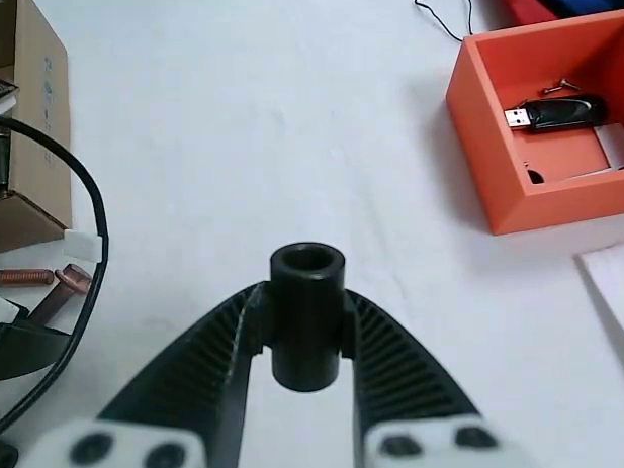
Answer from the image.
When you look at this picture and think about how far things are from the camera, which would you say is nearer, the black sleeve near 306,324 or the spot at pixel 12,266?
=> the black sleeve near 306,324
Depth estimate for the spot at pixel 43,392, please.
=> 24.2cm
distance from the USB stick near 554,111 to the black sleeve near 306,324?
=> 22.4cm
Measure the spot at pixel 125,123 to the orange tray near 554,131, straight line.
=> 27.1cm
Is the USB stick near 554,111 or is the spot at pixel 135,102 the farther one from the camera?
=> the spot at pixel 135,102
